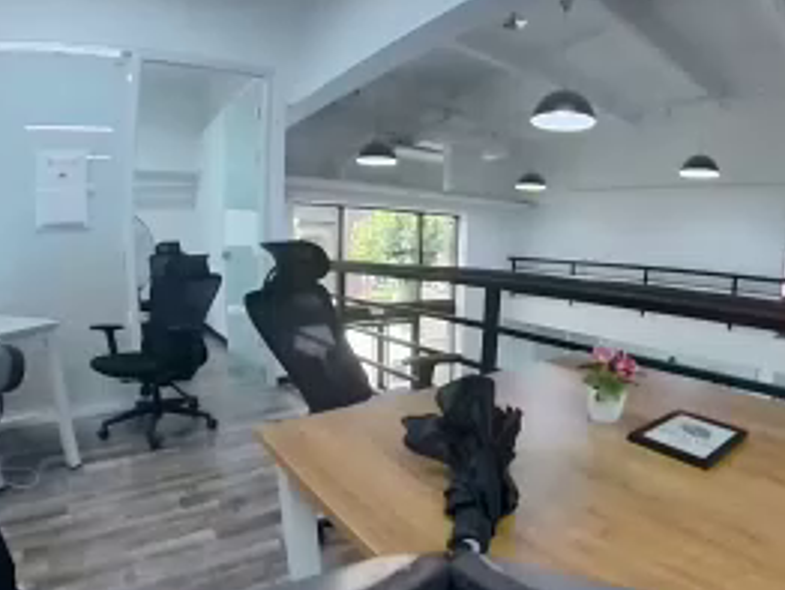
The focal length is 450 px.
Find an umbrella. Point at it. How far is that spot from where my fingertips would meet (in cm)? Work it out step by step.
Where the fingertips would meet: pixel (423, 547), depth ≈ 10.7 cm
Umbrella: pixel (468, 444), depth ≈ 58.6 cm
Ahead = object depth - fingertip depth = 58.6 - 10.7 = 47.9 cm
Right of the fingertips ≈ 3.0 cm
Down from the fingertips ≈ 9.2 cm
Straight-line distance = sqrt(ahead^2 + right^2 + down^2) = sqrt(47.9^2 + 3.0^2 + 9.2^2) = 48.9 cm
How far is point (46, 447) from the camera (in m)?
2.015
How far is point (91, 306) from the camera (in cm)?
244.3
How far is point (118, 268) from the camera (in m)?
2.535
